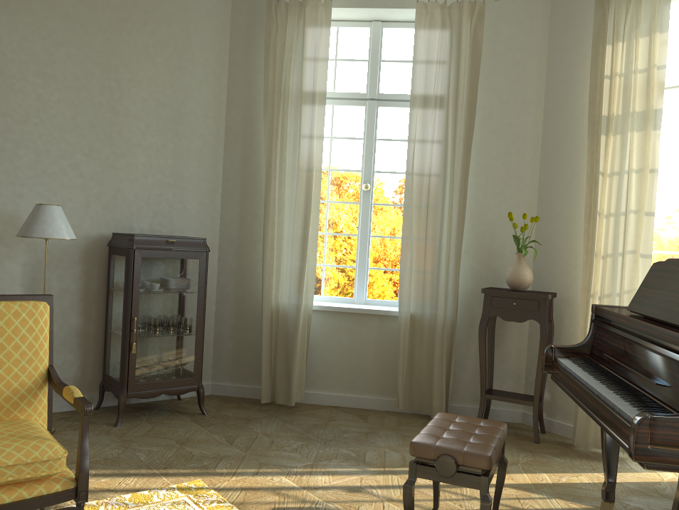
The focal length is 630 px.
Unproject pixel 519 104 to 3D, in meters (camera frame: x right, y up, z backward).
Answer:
(1.48, 1.24, -5.23)

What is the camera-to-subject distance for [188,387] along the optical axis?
4855mm

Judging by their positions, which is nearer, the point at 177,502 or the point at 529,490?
the point at 177,502

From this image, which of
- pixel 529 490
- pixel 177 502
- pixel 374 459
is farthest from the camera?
pixel 374 459

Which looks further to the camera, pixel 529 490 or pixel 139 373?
pixel 139 373

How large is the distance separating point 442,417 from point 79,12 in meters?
3.92

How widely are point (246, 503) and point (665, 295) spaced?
2.31m

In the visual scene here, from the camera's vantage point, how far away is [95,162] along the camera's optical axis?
485cm

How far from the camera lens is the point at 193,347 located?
4856 millimetres

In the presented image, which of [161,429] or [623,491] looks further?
[161,429]

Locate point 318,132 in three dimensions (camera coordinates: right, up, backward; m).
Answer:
(-0.17, 1.01, -5.25)

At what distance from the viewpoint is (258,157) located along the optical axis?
5.49 m

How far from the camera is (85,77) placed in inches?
188

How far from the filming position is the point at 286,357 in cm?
527

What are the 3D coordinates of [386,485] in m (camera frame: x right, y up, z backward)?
(0.28, -1.36, -3.72)

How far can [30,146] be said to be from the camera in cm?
456

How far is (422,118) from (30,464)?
12.7 feet

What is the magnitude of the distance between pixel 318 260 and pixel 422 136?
1.46 metres

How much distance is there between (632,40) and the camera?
14.6 feet

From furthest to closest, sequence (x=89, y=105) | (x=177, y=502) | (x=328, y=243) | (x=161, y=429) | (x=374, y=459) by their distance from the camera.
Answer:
(x=328, y=243) → (x=89, y=105) → (x=161, y=429) → (x=374, y=459) → (x=177, y=502)

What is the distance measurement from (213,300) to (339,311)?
1118mm

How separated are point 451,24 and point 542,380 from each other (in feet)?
9.58

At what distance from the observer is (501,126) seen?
525 centimetres
